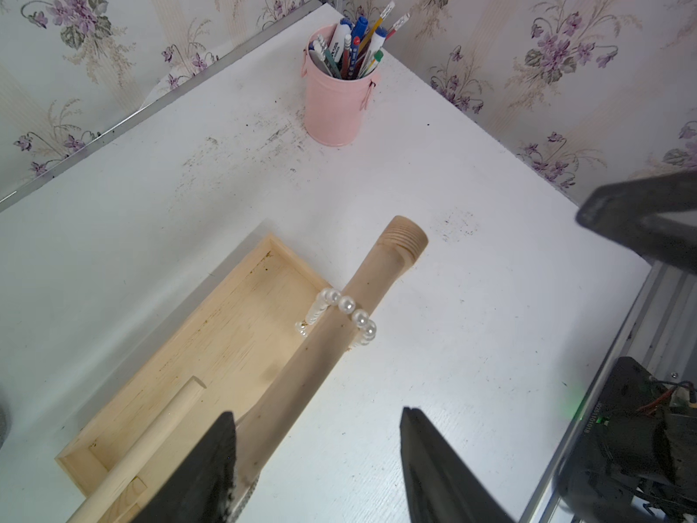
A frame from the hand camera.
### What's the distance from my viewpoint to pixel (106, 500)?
178 mm

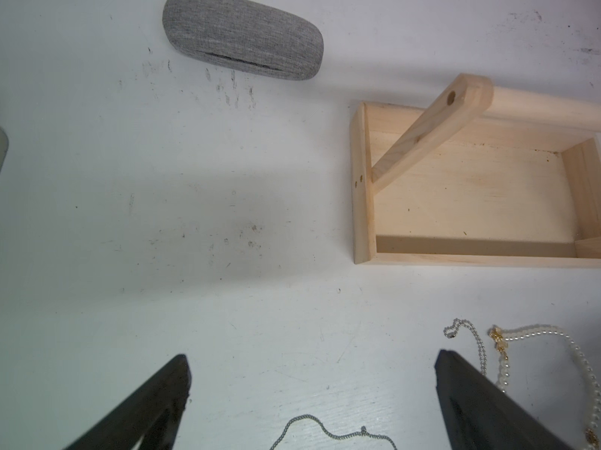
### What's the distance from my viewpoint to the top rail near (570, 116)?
134 mm

